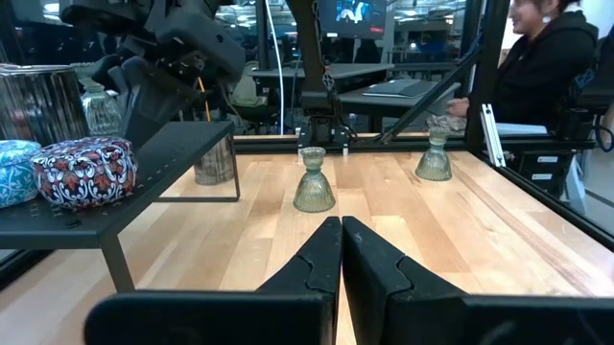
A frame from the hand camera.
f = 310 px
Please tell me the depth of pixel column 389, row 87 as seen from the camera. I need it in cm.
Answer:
Approx. 125.2 centimeters.
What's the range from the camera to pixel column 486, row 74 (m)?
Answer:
Approx. 0.679 meters.
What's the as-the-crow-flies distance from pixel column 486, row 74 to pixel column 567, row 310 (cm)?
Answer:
Approx. 77.7 centimeters.
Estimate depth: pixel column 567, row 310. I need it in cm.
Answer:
Approx. 3.4 centimeters.
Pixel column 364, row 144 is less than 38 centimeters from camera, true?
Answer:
Nope.
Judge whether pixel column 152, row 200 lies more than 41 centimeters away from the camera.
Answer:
Nope.
